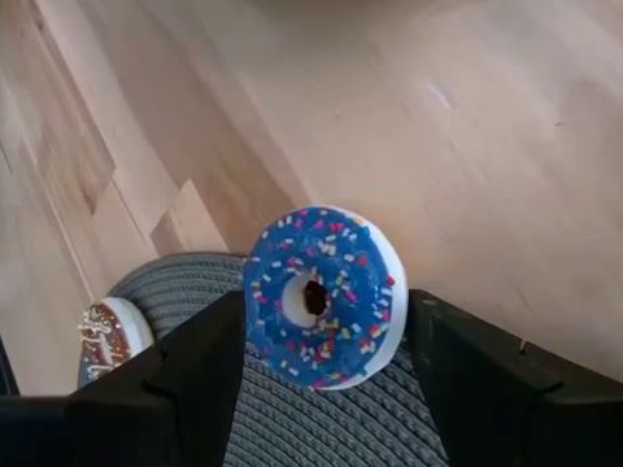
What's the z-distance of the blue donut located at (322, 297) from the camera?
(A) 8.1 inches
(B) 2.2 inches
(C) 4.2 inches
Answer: C
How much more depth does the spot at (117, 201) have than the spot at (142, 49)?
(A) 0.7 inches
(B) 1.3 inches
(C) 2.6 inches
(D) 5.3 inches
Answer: B
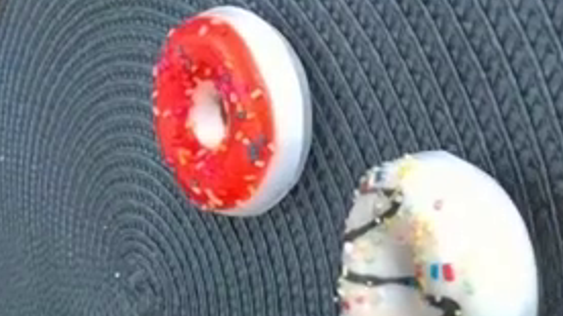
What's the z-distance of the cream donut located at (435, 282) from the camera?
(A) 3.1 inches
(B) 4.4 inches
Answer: B
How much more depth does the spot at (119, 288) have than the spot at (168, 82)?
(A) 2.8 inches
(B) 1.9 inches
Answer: A
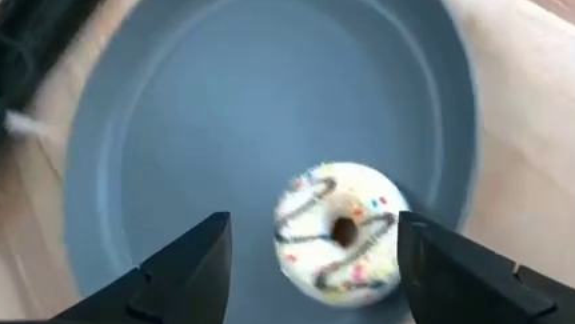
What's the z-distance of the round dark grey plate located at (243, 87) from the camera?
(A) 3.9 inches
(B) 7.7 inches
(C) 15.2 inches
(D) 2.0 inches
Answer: B
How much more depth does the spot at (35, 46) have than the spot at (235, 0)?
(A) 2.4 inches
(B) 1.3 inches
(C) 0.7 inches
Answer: A
